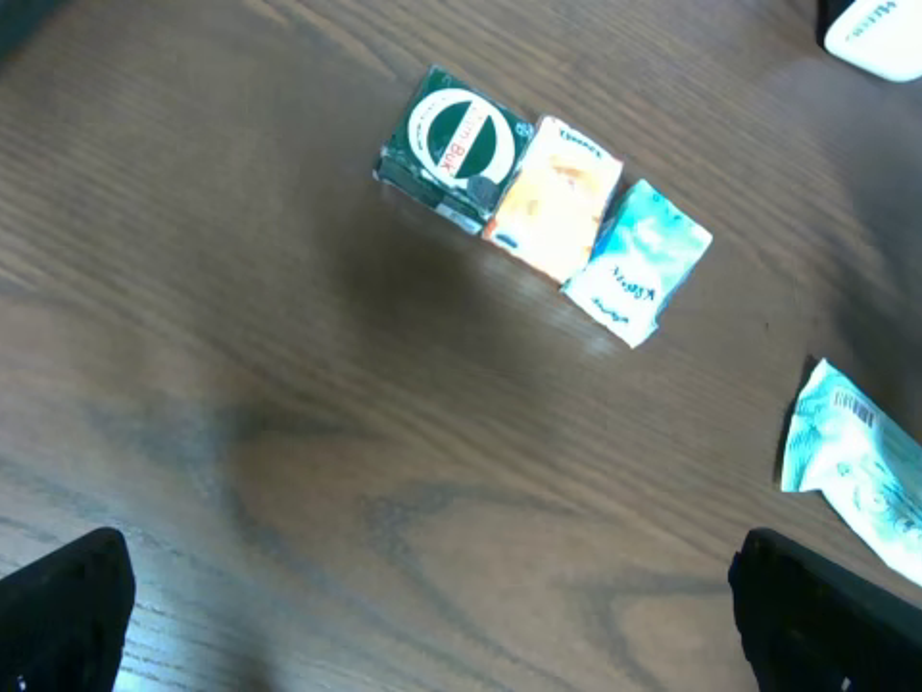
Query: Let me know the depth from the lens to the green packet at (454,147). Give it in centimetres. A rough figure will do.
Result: 31 cm.
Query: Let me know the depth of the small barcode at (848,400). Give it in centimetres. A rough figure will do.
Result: 37 cm.
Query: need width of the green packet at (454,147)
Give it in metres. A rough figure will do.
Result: Roughly 0.06 m.
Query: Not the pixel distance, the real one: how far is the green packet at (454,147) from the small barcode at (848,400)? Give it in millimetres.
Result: About 280 mm apart.
